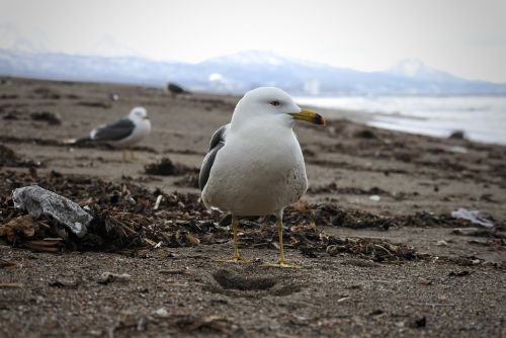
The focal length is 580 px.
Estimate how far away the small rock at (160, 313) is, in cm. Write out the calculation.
Edge pixels: (153, 313), (169, 312)
Actual size ≈ 7.5 cm
Apparent size = √((169 − 153)² + (313 − 312)²) = 16 px
Distance = focal length × actual size / apparent size = 580 × 7.5 / 16 = 271.9 cm
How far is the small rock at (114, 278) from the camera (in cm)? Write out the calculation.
Edge pixels: (98, 278), (131, 278)
Actual size ≈ 18.7 cm
Apparent size = 131 − 98 = 33 px
Distance = focal length × actual size / apparent size = 580 × 18.7 / 33 = 328.7 cm
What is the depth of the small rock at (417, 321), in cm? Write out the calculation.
Edge pixels: (409, 324), (426, 321)
Actual size ≈ 8.6 cm
Apparent size = √((426 − 409)² + (324 − 321)²) = 17 px
Distance = focal length × actual size / apparent size = 580 × 8.6 / 17 = 293.4 cm
